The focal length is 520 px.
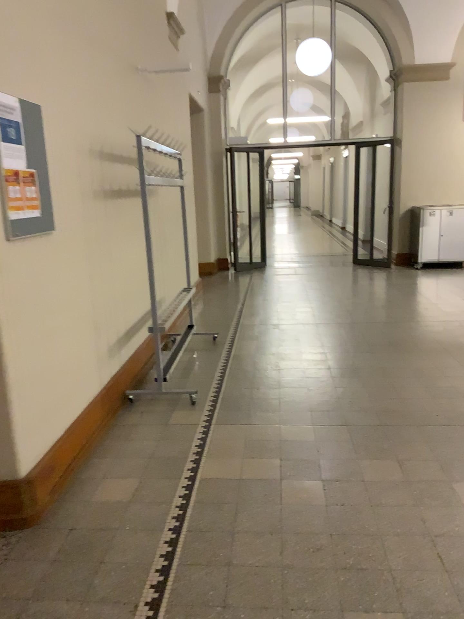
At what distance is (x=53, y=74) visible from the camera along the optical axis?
102 inches

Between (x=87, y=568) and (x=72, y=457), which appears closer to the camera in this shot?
(x=87, y=568)

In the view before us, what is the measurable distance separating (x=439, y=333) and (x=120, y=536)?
3.61 meters

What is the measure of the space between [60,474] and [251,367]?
75.9 inches

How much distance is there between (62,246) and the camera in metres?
2.68

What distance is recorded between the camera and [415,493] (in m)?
2.37

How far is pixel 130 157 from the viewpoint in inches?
153

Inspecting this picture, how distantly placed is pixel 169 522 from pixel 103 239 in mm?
1848

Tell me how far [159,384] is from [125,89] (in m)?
2.21

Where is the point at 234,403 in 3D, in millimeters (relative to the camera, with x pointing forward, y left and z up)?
(3461, -23, -679)

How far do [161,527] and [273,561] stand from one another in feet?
1.68

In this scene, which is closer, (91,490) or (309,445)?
(91,490)

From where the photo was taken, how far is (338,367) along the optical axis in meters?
4.03

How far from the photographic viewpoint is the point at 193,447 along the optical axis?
2.88m

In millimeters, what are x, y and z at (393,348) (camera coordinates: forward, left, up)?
(4426, -1399, -391)

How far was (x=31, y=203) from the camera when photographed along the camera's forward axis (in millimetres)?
2297

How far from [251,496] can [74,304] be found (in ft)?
4.51

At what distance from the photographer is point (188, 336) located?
4977 mm

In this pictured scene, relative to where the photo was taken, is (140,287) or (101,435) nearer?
(101,435)

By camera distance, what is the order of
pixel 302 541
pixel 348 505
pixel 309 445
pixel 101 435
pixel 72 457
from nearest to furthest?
1. pixel 302 541
2. pixel 348 505
3. pixel 72 457
4. pixel 309 445
5. pixel 101 435

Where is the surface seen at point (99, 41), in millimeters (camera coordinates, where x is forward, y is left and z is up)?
(3291, 842, 1670)

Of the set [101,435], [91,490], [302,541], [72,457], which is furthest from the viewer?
[101,435]

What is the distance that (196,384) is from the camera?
3.81 meters
